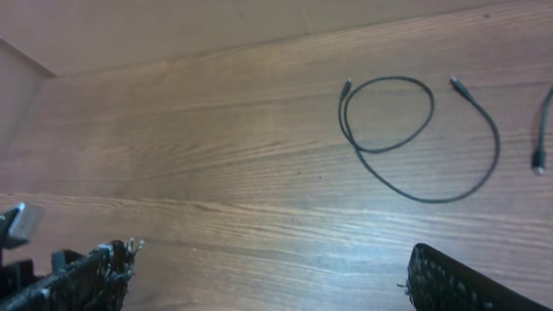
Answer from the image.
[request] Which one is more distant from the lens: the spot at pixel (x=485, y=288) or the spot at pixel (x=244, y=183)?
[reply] The spot at pixel (x=244, y=183).
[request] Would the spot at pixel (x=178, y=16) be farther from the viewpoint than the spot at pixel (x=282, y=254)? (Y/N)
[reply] Y.
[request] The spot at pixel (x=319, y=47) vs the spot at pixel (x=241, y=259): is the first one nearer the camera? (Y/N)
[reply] N.
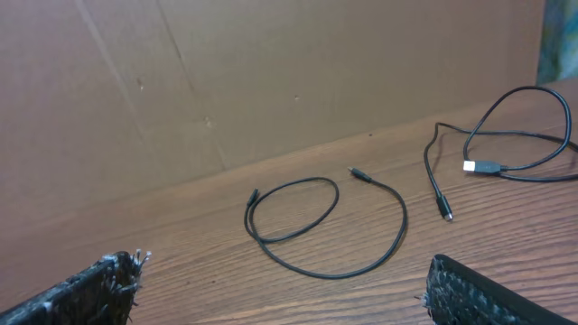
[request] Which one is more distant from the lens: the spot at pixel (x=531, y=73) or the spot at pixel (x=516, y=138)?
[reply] The spot at pixel (x=531, y=73).
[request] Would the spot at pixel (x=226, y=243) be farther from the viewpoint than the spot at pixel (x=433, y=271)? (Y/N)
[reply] Y.
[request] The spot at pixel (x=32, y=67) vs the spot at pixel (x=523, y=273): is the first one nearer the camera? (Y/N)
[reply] N.
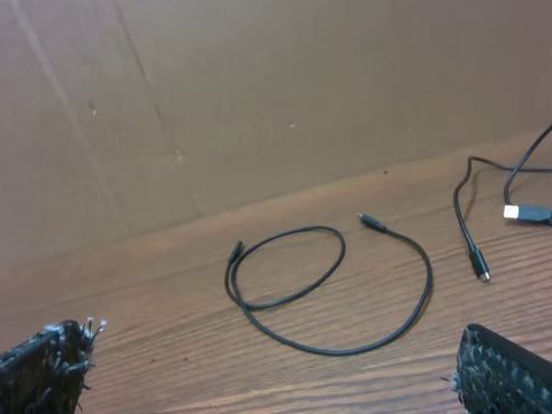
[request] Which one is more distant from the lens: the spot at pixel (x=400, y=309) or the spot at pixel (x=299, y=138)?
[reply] The spot at pixel (x=299, y=138).
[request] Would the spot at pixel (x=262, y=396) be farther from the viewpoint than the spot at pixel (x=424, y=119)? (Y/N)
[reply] N.
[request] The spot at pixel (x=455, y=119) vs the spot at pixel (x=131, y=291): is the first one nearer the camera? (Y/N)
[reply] N.
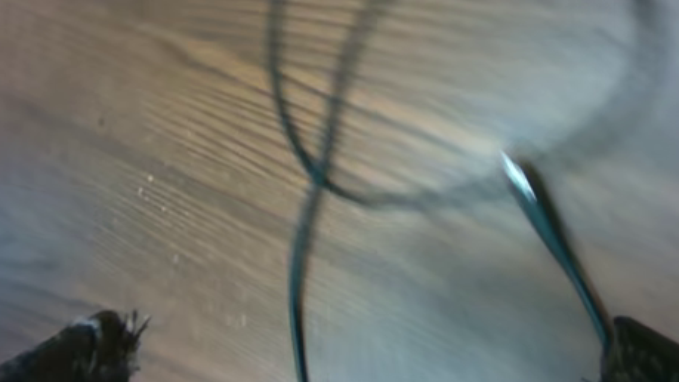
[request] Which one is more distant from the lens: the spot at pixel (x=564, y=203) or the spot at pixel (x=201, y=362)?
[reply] The spot at pixel (x=201, y=362).
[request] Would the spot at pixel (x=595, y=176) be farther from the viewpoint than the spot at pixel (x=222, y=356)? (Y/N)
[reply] N.
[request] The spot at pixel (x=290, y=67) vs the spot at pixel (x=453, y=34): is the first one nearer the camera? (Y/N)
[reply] N.
